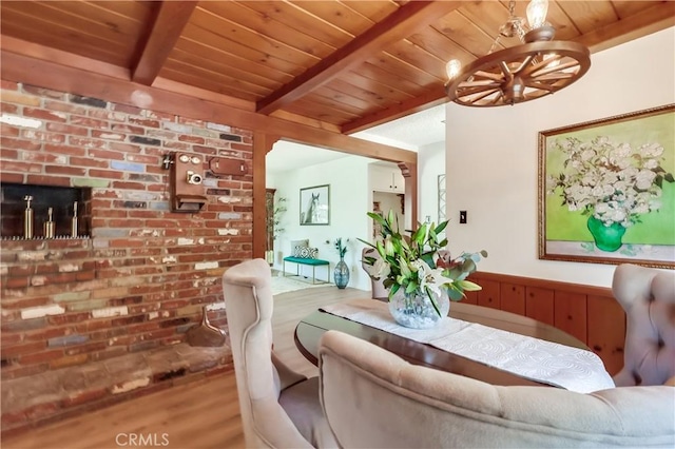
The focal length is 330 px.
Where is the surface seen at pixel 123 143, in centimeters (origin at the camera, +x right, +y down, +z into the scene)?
(-151, -57, 230)

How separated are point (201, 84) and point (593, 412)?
2.83m

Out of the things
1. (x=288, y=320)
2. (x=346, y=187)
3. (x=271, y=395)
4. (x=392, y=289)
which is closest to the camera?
(x=271, y=395)

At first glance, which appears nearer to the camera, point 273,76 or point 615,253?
point 615,253

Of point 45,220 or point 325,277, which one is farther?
point 325,277

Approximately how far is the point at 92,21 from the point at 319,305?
3.76m

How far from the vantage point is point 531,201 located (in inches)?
90.4

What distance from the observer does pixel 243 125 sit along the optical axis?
284 centimetres

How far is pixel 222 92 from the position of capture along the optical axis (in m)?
2.64

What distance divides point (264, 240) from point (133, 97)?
1.45 metres

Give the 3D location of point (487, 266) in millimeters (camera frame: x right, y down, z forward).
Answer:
(1171, 325, 2539)

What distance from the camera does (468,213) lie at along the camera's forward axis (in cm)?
267

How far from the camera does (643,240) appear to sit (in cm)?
181

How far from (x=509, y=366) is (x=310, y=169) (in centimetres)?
616

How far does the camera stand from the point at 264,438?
104cm

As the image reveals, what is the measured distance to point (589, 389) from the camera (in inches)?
35.0

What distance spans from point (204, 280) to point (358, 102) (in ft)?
6.60

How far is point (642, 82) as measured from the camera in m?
1.85

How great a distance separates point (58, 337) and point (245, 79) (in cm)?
213

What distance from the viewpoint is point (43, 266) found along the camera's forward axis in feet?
6.65

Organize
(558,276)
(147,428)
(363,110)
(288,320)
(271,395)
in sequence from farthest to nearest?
(288,320), (363,110), (558,276), (147,428), (271,395)

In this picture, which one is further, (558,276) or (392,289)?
(558,276)

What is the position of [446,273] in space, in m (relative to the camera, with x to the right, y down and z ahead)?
(0.43, 0.20, 1.30)
